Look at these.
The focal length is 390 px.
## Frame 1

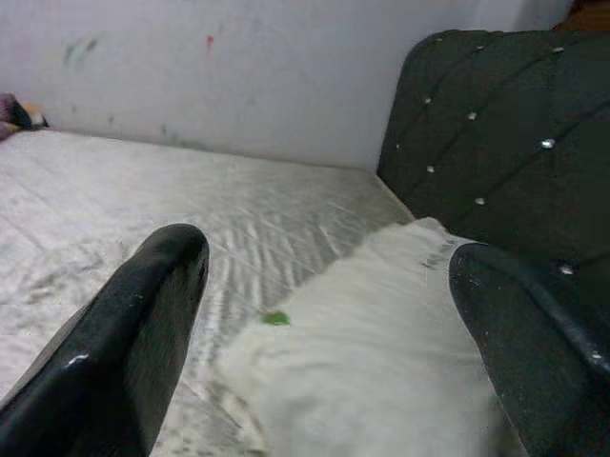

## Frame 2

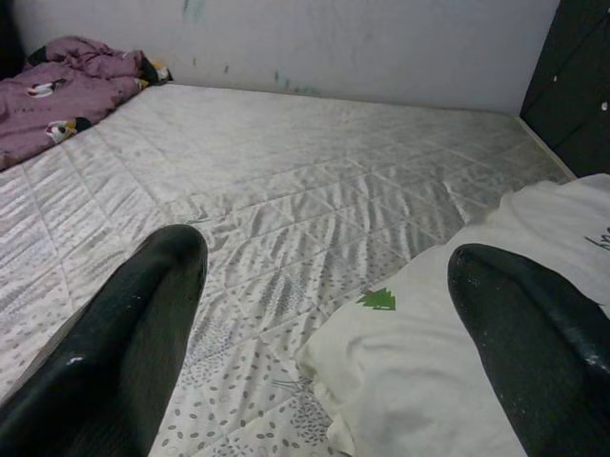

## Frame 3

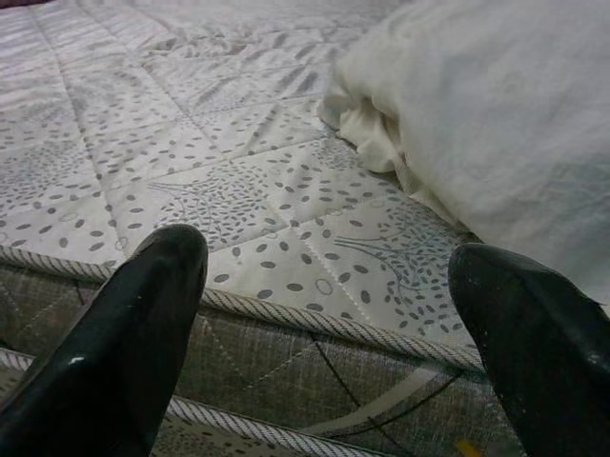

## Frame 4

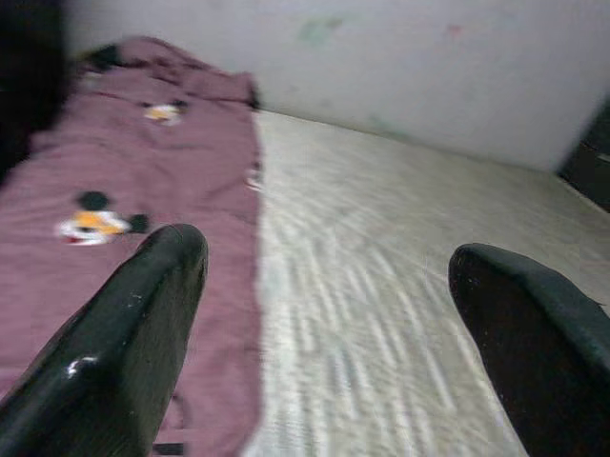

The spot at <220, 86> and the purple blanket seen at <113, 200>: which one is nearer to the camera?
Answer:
The purple blanket seen at <113, 200>.
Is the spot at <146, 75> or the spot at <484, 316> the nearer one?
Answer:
Closer: the spot at <484, 316>
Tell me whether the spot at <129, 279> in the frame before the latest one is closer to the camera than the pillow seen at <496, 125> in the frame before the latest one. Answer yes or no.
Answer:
Yes
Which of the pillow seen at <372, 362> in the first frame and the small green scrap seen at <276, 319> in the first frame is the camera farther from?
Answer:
The small green scrap is more distant.
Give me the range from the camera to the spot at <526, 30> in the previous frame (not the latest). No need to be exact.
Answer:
22cm from the camera.
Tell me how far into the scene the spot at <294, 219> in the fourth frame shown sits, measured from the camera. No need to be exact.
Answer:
Roughly 79cm from the viewpoint.
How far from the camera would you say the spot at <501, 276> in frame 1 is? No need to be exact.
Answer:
The depth is 8cm.
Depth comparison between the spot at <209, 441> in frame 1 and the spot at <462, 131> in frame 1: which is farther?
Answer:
Looks like the spot at <462, 131> in frame 1.
